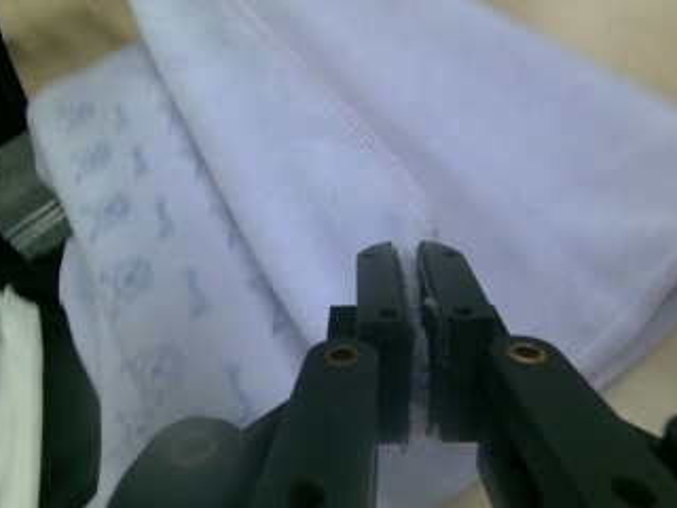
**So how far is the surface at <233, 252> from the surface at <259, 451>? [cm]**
They're about 16.3cm apart.

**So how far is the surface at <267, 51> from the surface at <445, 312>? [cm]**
They're about 19.6cm apart.

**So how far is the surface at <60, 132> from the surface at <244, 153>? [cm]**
They're about 15.1cm apart.

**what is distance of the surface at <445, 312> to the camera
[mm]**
Roughly 76mm.

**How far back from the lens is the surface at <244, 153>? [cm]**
It's 20.4cm away.

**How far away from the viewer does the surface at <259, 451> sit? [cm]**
Maybe 6.1cm.

